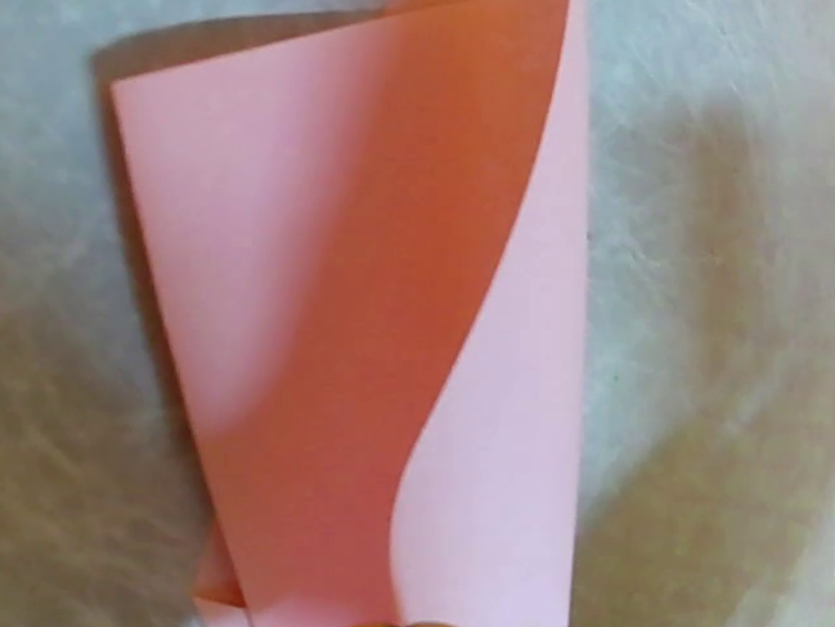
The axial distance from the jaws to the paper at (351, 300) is 3.0 cm.
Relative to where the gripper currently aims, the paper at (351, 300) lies 0.4 cm right and 2.5 cm up.
